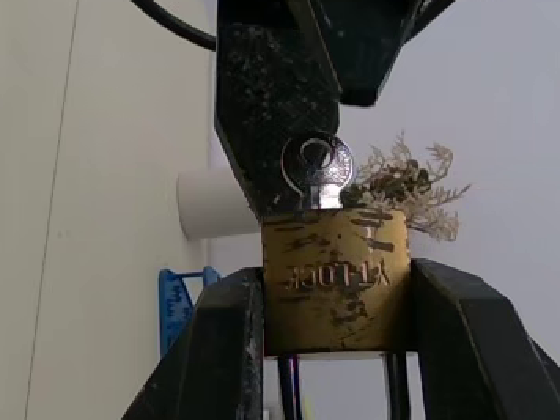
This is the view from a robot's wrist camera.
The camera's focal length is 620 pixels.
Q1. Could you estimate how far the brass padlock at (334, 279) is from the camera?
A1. 9.6 centimeters

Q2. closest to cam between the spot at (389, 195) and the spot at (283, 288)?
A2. the spot at (283, 288)

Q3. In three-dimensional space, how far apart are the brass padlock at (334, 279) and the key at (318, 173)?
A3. 2.5 centimeters

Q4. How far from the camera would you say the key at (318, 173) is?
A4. 11.4 centimeters

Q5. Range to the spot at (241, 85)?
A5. 11.8 centimeters

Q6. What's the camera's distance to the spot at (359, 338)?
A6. 9.3 centimeters

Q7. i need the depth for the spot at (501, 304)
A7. 7.8 centimeters

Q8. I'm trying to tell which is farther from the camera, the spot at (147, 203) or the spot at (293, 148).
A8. the spot at (147, 203)

